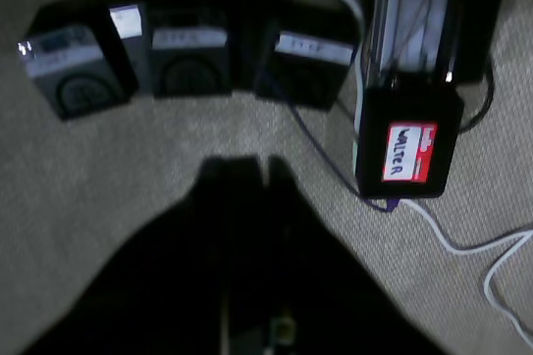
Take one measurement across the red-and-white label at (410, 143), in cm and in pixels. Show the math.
Actual span ≈ 6.7 cm
Edge pixels: (404, 180), (414, 121)
Apparent span = √((414 − 404)² + (180 − 121)²) = 60 px
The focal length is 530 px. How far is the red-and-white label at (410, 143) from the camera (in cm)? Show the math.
Distance = focal length × actual span ÷ apparent span = 530 × 6.7 ÷ 60 = 59.2 cm
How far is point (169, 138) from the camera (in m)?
0.687
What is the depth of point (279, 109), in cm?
65.5
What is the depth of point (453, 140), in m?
0.574
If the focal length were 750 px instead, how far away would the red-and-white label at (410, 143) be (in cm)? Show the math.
Distance = focal length × actual span ÷ apparent span = 750 × 6.7 ÷ 60 = 83.8 cm
